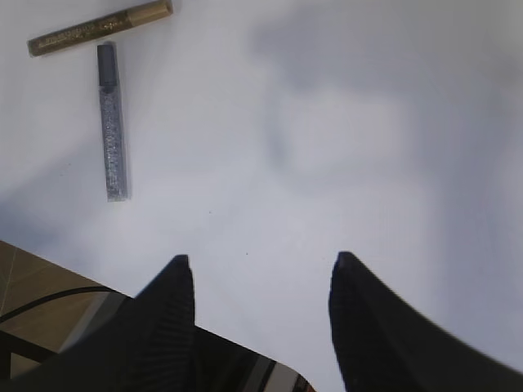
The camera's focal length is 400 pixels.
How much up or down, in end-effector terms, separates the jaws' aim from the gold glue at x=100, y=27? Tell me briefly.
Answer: Move 5 cm up.
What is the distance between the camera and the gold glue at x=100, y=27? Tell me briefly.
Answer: Estimated at 33 cm.
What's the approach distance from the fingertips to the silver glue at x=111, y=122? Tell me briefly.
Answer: 23 cm from the fingertips.
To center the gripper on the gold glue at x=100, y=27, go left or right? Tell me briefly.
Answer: Pretty sure it's left.
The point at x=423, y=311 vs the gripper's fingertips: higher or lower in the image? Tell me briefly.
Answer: The point at x=423, y=311 is lower in the image.
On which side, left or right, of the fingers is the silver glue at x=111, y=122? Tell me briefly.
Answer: I'm going with left.
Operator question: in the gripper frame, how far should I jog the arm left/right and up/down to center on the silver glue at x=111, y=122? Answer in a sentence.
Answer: It's 12 cm left and 2 cm down in the gripper's frame.
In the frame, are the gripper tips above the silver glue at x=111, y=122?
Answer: No.
